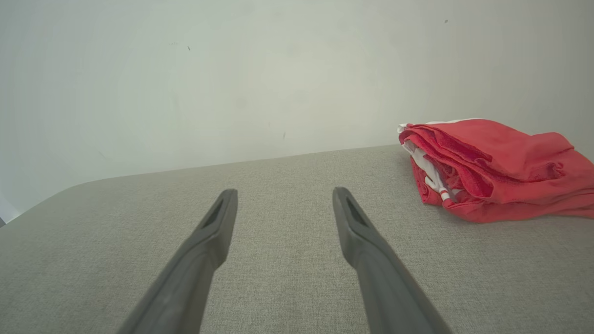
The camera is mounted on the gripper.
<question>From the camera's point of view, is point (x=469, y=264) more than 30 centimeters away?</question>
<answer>no</answer>
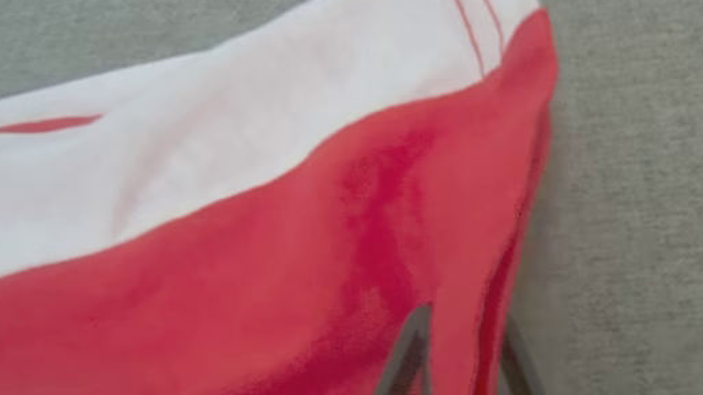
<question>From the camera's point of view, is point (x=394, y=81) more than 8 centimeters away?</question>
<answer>yes</answer>
